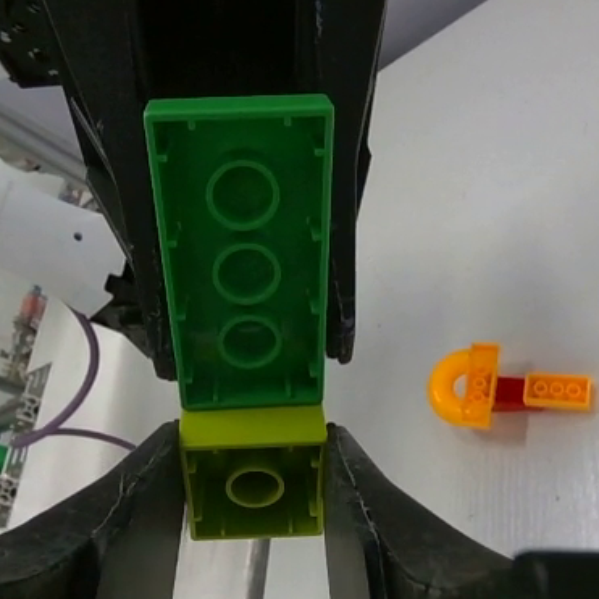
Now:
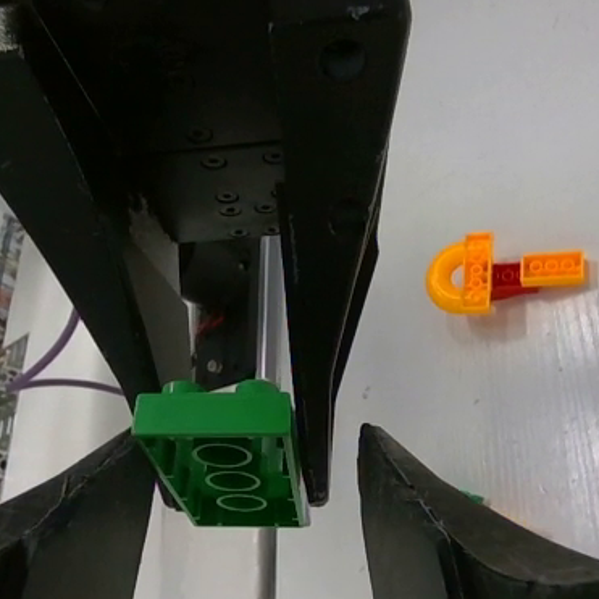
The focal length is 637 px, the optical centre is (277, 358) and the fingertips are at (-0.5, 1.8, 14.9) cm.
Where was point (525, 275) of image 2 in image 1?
[529, 395]
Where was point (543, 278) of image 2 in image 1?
[547, 401]
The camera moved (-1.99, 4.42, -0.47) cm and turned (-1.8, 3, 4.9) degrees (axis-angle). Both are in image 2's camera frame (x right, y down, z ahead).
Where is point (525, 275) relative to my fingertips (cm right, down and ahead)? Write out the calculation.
In image 1: (529, 395)
Lens distortion: small
With the camera's turn undone = (529, 395) rotated by (1.8, -3, -4.9) degrees = (492, 355)
Shift in y = 355 − 275 = 80 px
Pixels from centre = 355 − 358 = -3 px
Depth = (focal length × move down − pixels from centre × move ahead) ÷ shift = (637 × 4.42 − (-3) × (-0.47)) ÷ 80 = (2815.54 − 1.41) ÷ 80 = 2814.13 ÷ 80 = 35.2 cm
Right of the camera = (x − centre x) × depth ÷ focal length = (525 − 277) × 35.2 ÷ 637 = 13.7 cm
Down from the camera = (y − centre y) × depth ÷ focal length = (275 − 358) × 35.2 ÷ 637 = -4.6 cm
Offset = (right, down, depth) − fingertips = (13.7, -4.6, 35.2) − (-0.5, 1.8, 14.9) = (14.2, -6.4, 20.3) cm
Between the fingers? no
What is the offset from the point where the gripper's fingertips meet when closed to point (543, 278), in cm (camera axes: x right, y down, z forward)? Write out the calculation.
In image 1: (547, 401)
Lens distortion: small
With the camera's turn undone = (547, 401) rotated by (1.8, -3, -4.9) degrees = (510, 359)
Shift in y = 359 − 278 = 81 px
Pixels from centre = 359 − 358 = 1 px
Depth = (focal length × move down − pixels from centre × move ahead) ÷ shift = (637 × 4.42 − 1 × (-0.47)) ÷ 81 = (2815.54 − (-0.47)) ÷ 81 = 2816.01 ÷ 81 = 34.8 cm
Right of the camera = (x − centre x) × depth ÷ focal length = (543 − 277) × 34.8 ÷ 637 = 14.5 cm
Down from the camera = (y − centre y) × depth ÷ focal length = (278 − 358) × 34.8 ÷ 637 = -4.4 cm
Offset = (right, down, depth) − fingertips = (14.5, -4.4, 34.8) − (-0.5, 1.8, 14.9) = (15.0, -6.2, 19.9) cm
Between the fingers? no
